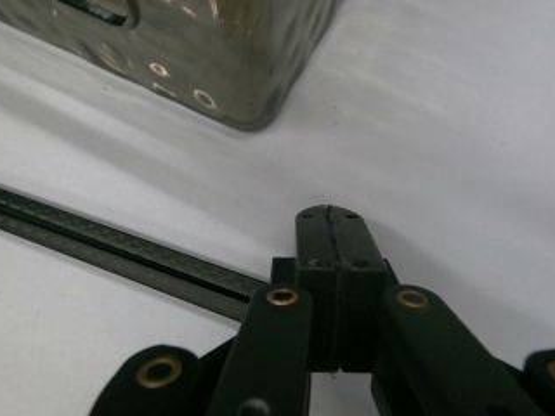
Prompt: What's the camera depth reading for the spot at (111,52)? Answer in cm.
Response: 12.1

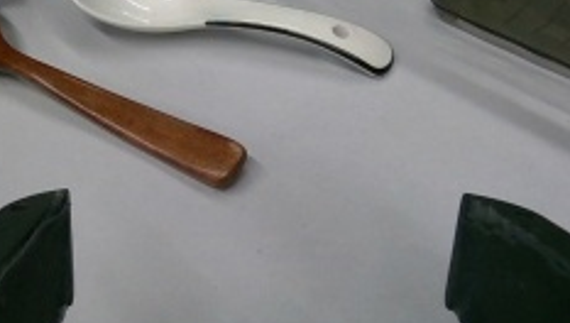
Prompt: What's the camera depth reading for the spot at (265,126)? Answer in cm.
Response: 18.1

